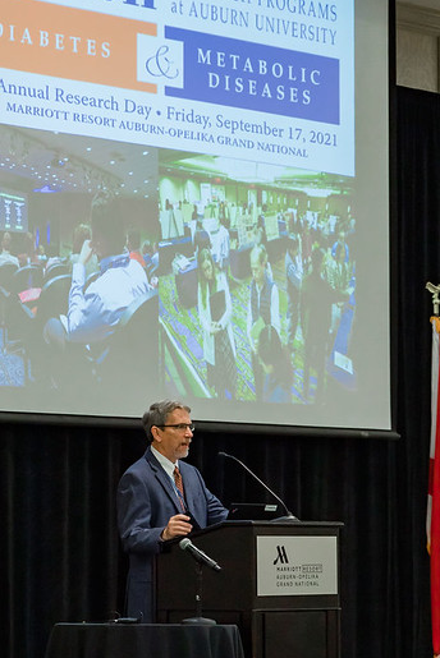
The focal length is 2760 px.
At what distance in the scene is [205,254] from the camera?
45.7 feet

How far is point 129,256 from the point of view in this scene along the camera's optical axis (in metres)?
13.4

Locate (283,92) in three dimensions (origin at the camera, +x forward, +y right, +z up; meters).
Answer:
(14.54, 0.33, 1.24)

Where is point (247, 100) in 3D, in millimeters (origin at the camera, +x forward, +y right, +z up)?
(14290, 142, 1183)

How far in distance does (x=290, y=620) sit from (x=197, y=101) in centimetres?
386

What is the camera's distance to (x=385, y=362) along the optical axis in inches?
598

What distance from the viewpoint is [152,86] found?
13.6m

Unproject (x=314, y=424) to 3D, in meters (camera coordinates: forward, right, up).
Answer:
(14.55, 0.49, -0.50)

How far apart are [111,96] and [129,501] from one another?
106 inches

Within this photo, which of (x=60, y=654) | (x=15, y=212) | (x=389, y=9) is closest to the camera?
(x=60, y=654)

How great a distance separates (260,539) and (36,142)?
2.97m

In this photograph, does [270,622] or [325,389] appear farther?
[325,389]

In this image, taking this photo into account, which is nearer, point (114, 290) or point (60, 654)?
point (60, 654)

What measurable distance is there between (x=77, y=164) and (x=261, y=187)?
1490 millimetres

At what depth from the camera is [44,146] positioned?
42.5 ft

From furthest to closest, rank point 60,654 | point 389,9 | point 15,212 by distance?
point 389,9 > point 15,212 > point 60,654

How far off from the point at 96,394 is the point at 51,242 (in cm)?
77

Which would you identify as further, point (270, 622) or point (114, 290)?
point (114, 290)

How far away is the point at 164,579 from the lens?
11.2 meters

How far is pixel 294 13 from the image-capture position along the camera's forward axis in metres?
14.7

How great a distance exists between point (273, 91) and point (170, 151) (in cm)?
97

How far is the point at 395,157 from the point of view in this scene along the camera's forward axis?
15.4 meters

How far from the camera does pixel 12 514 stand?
512 inches
